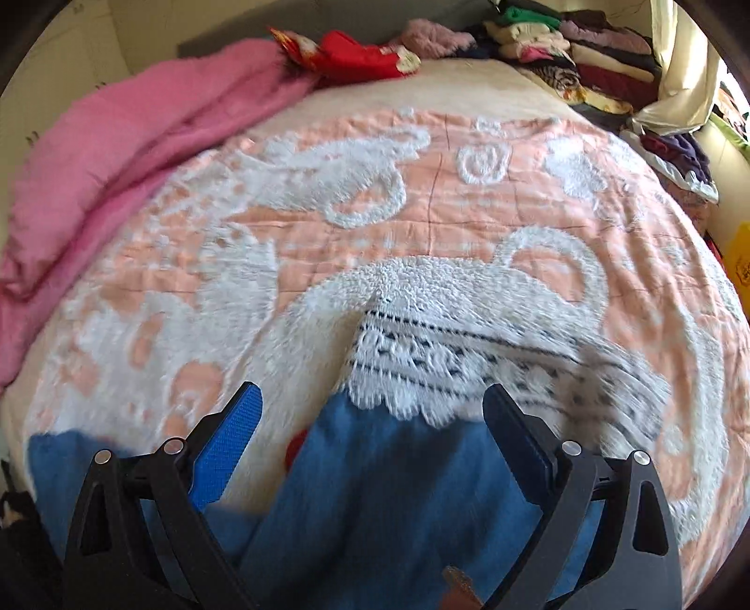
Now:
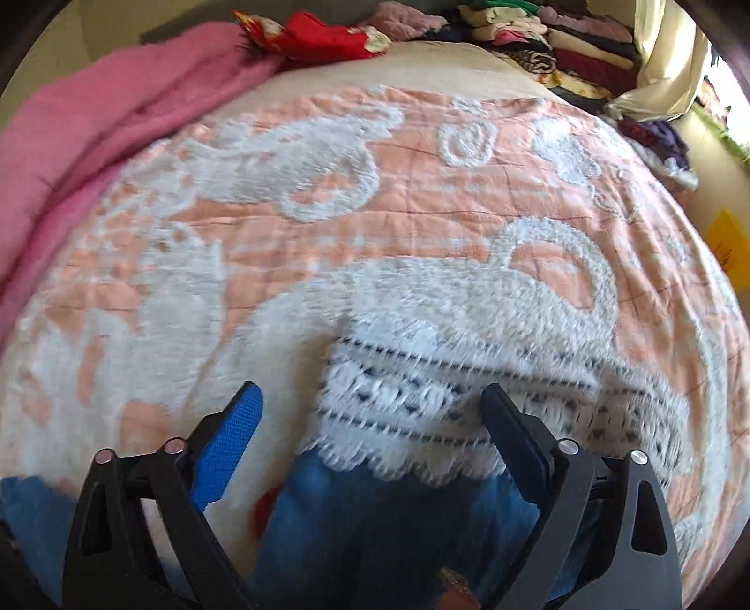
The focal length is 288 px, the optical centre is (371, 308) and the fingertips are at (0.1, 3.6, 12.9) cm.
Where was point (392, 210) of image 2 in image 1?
[416, 220]
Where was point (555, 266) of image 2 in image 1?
[550, 266]
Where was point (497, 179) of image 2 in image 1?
[506, 195]
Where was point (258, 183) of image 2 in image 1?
[305, 195]
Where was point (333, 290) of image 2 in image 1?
[366, 280]
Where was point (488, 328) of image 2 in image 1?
[487, 310]
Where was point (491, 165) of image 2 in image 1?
[502, 182]
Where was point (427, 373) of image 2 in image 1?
[434, 337]
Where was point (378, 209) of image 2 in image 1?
[405, 219]
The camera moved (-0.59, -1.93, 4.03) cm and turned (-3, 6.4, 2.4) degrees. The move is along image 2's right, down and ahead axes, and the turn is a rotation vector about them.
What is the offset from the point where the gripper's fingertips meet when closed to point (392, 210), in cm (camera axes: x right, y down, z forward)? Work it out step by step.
In image 1: (416, 220)
Lens distortion: too large to triangulate
Depth by eye ≈ 18.3 cm
Right of the camera ≈ 1.3 cm
Down from the camera ≈ -6.5 cm
Offset = (right, down, depth) − fingertips = (1.3, -6.5, 18.3) − (0.1, 3.6, 12.9) = (1.2, -10.1, 5.4) cm
Between the fingers? no
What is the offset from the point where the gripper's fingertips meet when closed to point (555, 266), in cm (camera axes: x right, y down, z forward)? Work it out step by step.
In image 1: (550, 266)
Lens distortion: large, but it has little effect on this depth
Without the rotation = (550, 266) rotated by (3, -6.4, -2.4) degrees = (507, 247)
Disparity in x = 507 − 555 = -48 px
Pixels from centre = 507 − 371 = 136 px
Depth = (focal length × move right − pixels from centre × move ahead) / disparity = (288 × (-0.59) − 136 × 4.03) / (-48) = (-169.92 − 548.08) / (-48) = -718 / (-48) = 15.0 cm
Right of the camera ≈ 11.3 cm
Down from the camera ≈ -2.6 cm
Offset = (right, down, depth) − fingertips = (11.3, -2.6, 15.0) − (0.1, 3.6, 12.9) = (11.2, -6.2, 2.1) cm
Between the fingers? no
